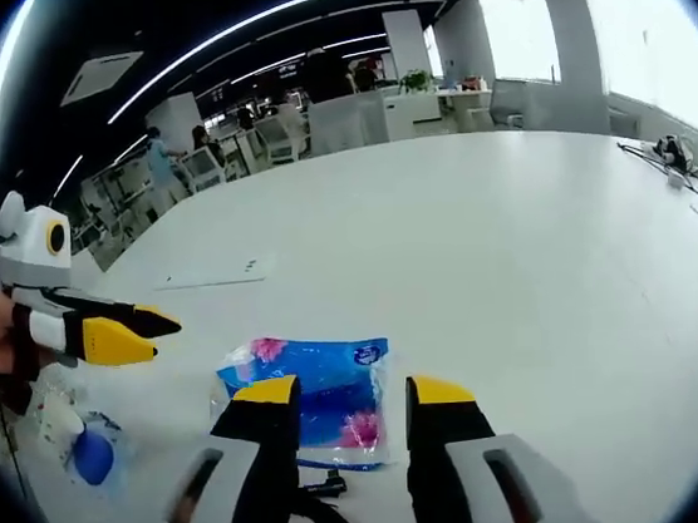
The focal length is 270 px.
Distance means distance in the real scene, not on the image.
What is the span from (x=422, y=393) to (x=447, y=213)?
0.311 meters

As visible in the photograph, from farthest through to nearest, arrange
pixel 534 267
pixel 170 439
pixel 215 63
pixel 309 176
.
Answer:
pixel 215 63 → pixel 309 176 → pixel 534 267 → pixel 170 439

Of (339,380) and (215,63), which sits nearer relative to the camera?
(339,380)

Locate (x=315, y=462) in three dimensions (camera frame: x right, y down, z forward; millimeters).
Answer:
(-23, 139, 143)

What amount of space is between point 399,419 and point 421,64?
5.927 meters

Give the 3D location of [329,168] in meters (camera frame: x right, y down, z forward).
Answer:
(-0.051, -0.247, 0.675)

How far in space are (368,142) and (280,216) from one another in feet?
3.345

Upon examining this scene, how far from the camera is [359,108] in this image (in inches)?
49.37

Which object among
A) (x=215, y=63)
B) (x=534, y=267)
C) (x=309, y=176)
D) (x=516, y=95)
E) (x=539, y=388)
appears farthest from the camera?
(x=215, y=63)

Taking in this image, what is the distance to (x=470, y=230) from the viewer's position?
1.023ft

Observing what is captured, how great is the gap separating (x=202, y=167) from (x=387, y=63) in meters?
4.348

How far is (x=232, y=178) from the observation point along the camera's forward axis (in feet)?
9.487

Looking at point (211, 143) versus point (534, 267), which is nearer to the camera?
point (534, 267)

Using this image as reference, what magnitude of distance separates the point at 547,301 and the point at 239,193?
2.593 ft

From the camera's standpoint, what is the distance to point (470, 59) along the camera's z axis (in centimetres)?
339.7

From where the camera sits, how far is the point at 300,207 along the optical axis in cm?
49.8

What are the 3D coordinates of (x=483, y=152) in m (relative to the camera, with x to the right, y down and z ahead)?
(0.322, -0.260, 0.536)

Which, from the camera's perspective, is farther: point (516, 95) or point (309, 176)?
point (516, 95)

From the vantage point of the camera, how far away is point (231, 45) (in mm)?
3429

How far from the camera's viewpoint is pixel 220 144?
9.189ft

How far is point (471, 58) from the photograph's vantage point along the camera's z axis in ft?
10.895

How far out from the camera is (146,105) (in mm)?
3769

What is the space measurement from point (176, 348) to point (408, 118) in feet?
11.956
